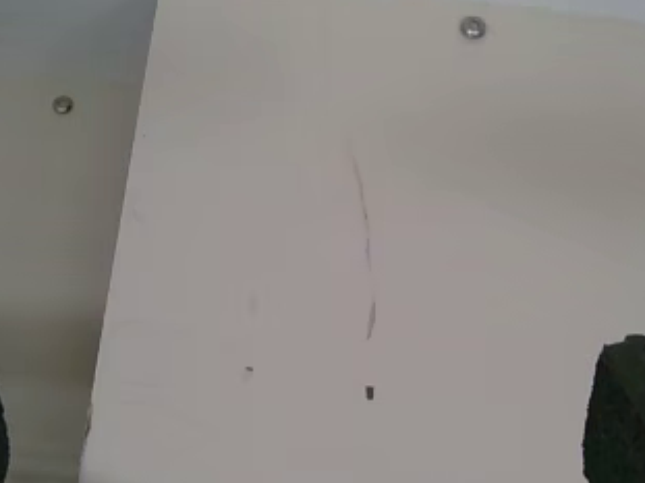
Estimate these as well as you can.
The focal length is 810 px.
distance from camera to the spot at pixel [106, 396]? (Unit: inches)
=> 15 inches
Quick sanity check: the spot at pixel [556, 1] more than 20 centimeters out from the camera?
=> yes
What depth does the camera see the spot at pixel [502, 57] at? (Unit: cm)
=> 44 centimeters
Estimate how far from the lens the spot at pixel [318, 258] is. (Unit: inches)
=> 16 inches
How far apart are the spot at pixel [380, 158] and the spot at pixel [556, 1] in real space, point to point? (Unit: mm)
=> 135 millimeters
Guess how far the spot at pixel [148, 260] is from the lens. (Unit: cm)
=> 39 centimeters
